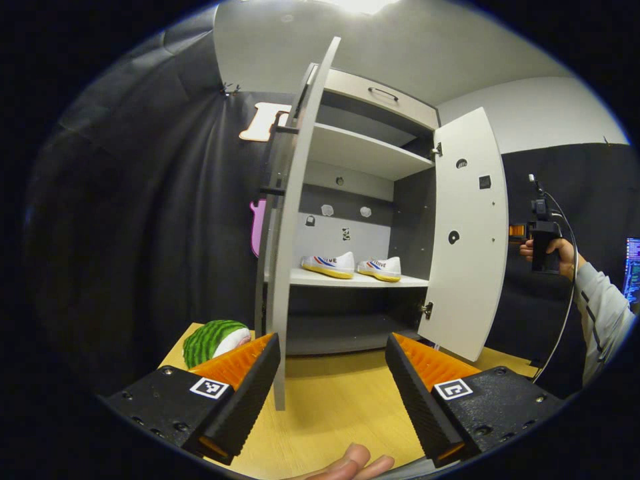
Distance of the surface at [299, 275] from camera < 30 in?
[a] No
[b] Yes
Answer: b
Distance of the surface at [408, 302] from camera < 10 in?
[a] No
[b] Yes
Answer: a
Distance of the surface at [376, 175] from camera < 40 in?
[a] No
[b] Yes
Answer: b
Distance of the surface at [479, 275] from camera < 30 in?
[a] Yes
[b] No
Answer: a
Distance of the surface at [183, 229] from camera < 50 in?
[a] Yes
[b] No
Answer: a
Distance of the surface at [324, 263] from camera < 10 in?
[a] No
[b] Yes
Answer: a
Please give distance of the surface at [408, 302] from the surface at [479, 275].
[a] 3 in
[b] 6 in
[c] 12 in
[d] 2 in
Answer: c
